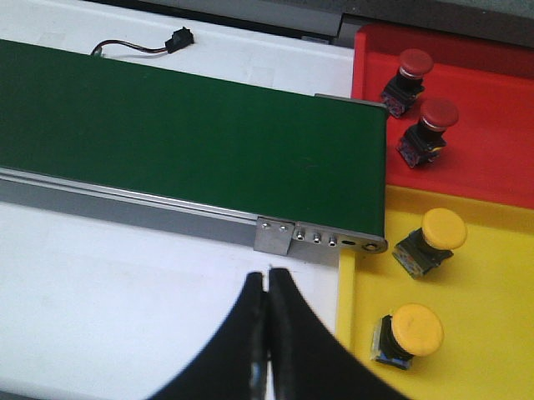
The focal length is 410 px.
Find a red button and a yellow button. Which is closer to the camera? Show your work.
Red button: pixel (438, 112), depth ≈ 41.5 cm
Yellow button: pixel (415, 327), depth ≈ 30.3 cm
Depths: 30.3 < 41.5
Answer: yellow button
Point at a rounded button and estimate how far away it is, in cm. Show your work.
Location: (415, 62)
Edge pixels: (404, 51), (426, 72)
Size in the image = √((426 − 404)² + (72 − 51)²) = 30 px
Real size ≈ 3.5 cm
Distance from the camera = focal length × real size / size in the image = 410 × 3.5 / 30 = 47.8 cm
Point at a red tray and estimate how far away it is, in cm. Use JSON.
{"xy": [485, 162], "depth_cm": 48.3}
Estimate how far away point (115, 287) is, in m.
0.38
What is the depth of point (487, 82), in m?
0.56
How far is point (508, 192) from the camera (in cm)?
46.1
